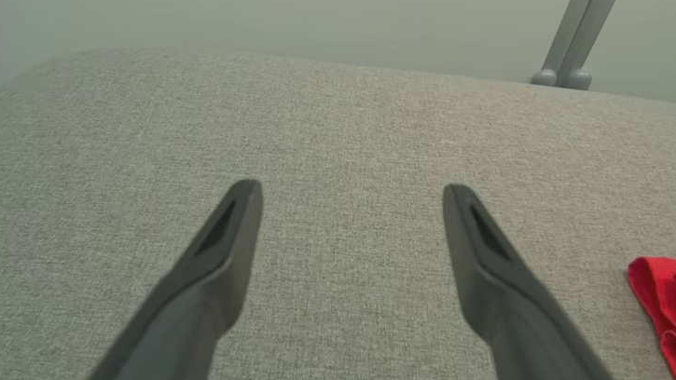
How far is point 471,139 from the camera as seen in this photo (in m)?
0.329

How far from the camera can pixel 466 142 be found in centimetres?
32.5

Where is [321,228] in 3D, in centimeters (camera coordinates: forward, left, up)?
(25.5, 1.0, -2.2)

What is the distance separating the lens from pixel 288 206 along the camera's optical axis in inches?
10.50

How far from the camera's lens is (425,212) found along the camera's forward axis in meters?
0.270

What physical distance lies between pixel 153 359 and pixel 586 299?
0.229 meters

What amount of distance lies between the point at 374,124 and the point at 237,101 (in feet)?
0.346

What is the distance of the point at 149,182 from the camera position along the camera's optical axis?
27.3 cm

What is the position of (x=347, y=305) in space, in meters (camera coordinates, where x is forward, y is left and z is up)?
(0.223, -0.004, -0.056)

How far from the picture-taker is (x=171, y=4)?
0.622 metres

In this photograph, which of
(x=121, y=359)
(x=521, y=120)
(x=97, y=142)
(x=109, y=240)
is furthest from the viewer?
(x=521, y=120)

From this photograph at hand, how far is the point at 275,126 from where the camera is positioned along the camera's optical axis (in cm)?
32.4

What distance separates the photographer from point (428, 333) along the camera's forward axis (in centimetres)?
21.5

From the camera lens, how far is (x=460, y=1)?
61.7cm

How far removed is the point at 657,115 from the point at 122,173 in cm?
41.9

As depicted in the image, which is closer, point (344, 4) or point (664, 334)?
point (664, 334)

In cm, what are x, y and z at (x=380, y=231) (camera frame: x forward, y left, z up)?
(25.8, -2.4, -2.4)

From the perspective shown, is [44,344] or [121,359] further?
[44,344]

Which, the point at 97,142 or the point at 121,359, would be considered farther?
the point at 97,142

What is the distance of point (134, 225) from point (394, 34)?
50.4 cm

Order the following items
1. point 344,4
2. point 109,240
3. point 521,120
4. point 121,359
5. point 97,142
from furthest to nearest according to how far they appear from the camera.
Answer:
1. point 344,4
2. point 521,120
3. point 97,142
4. point 109,240
5. point 121,359

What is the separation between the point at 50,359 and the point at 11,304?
0.127ft

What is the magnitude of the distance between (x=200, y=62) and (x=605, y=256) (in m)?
0.334
